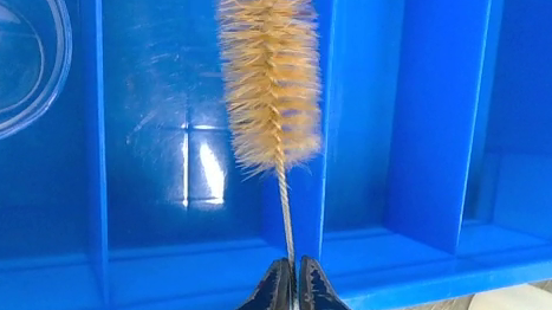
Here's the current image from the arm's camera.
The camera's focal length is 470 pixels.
- Want the blue bin near column 448, row 33 farther from the image centre? Push it from which side, right or left?
Options: left | right
- left
- For a grab at the centre of this view, which way should the robot correct to get the blue bin near column 448, row 33, right or left?
Options: right | left
- right
